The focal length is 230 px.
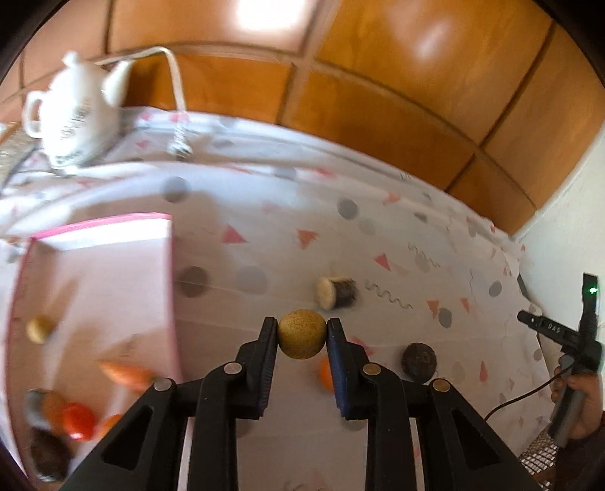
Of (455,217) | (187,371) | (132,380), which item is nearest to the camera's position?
(132,380)

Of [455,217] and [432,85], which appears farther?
[455,217]

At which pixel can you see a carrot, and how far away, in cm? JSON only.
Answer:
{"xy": [127, 374], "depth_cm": 11.5}

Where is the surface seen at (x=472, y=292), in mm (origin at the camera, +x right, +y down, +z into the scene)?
(293, 51, 317)

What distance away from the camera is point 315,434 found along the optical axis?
0.150m

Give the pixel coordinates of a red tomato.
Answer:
[78,420]

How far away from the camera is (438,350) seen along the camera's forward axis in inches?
9.27

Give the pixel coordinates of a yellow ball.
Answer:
[39,328]

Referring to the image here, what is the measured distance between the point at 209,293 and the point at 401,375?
0.664 feet

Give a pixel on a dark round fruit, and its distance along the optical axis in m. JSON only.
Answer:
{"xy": [419, 361], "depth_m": 0.196}

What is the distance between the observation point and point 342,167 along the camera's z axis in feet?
1.143

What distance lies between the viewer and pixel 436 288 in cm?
29.3

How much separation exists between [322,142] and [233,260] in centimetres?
26.7

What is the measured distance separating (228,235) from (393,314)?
7.86 inches

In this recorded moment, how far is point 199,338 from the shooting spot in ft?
0.545

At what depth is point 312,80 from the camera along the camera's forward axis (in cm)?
28.4

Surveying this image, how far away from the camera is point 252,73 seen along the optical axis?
0.270 meters

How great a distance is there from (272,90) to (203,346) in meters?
0.372

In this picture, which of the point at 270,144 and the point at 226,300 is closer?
the point at 226,300

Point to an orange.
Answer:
(325, 374)

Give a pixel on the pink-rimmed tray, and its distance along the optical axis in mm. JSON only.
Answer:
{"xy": [169, 287], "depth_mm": 152}

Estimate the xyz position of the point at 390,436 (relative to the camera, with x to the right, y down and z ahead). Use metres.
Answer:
(0.022, 0.043, 0.043)

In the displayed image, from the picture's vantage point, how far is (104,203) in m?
0.192
